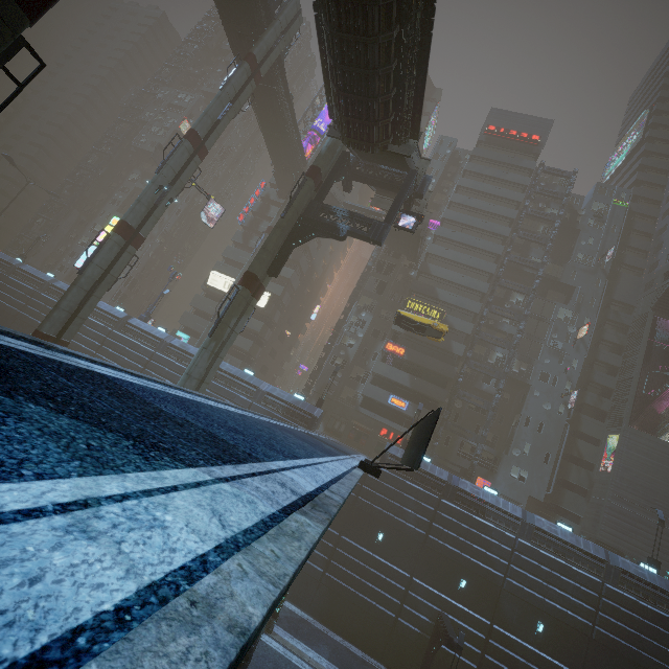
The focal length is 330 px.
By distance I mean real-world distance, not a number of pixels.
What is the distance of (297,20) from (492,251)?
108 ft

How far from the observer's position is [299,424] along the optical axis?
3036cm

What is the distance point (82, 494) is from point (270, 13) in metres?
40.3

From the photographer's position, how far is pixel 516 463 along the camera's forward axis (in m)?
38.1

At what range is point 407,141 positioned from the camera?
1988 centimetres

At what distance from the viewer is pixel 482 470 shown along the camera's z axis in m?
38.2

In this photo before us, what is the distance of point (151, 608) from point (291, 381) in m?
78.2

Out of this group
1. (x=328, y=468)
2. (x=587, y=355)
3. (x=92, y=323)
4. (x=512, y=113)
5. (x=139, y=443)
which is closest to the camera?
(x=139, y=443)

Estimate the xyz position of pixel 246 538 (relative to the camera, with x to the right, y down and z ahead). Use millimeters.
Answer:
(-519, 1200, 1965)

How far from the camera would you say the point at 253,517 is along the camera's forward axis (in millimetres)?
2354

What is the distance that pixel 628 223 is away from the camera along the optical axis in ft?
157

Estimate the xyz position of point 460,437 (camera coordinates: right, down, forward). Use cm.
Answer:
(1494, 1222, 3969)

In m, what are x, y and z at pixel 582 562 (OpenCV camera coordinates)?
(18.40, 16.93, 24.80)

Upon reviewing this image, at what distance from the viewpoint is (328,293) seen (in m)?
78.6

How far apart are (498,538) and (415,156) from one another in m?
29.5

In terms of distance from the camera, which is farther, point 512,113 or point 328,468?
point 512,113

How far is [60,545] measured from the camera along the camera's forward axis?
114 cm

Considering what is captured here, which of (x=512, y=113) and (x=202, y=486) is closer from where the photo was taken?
(x=202, y=486)

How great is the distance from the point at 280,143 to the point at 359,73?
29.8m

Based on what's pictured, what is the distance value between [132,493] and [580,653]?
34.7 metres

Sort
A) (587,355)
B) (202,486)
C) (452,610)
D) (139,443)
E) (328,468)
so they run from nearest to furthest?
1. (202,486)
2. (139,443)
3. (328,468)
4. (452,610)
5. (587,355)

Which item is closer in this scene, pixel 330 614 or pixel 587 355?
pixel 330 614

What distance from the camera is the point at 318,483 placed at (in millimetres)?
4988
